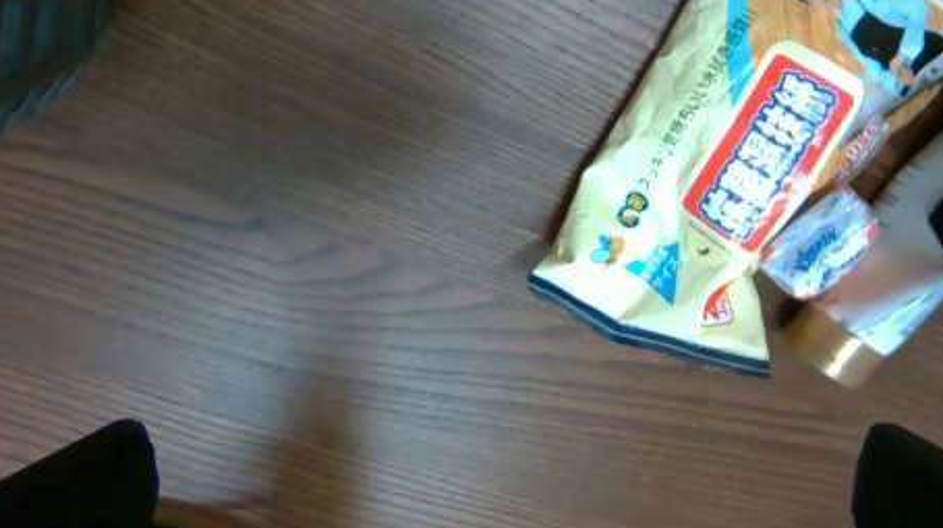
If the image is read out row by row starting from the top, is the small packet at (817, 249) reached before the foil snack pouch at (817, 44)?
No
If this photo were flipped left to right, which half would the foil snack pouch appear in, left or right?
Left
